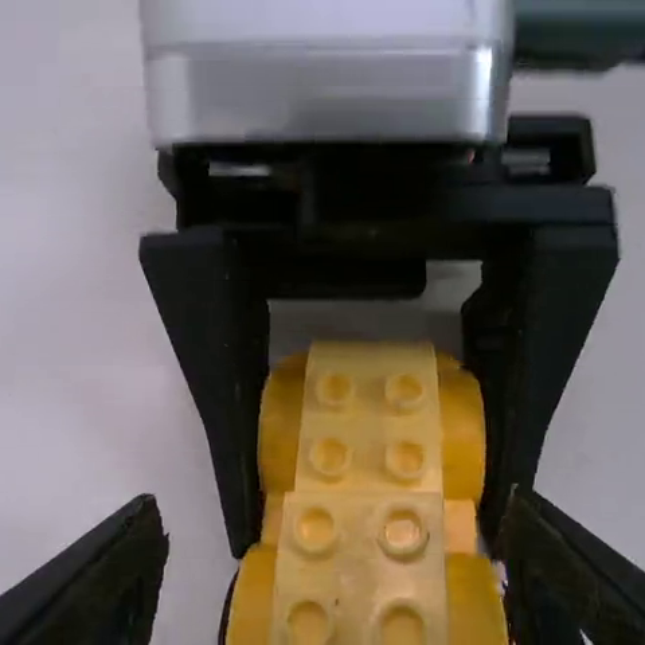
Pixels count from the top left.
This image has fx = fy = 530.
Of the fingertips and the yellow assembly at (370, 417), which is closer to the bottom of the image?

The fingertips.

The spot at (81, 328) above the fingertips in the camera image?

Yes.

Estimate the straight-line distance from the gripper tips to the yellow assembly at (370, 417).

Roughly 31 millimetres.

